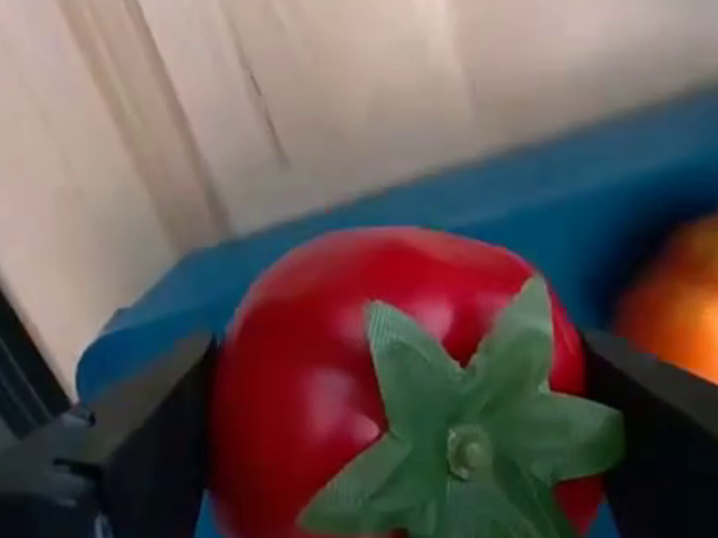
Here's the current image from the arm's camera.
the spot at pixel (206, 344) camera distance (centimetres):
9.3
range to the spot at pixel (17, 16) (centimetres):
18.9
the spot at pixel (218, 512) depth value (centimetres):
8.0
viewer distance to the spot at pixel (167, 474) (centimetres):
6.5
the spot at pixel (529, 125) compared to the spot at pixel (516, 499), nearer:
spot at pixel (516, 499)
camera-to-spot at pixel (344, 191) distance (centimetres):
21.7
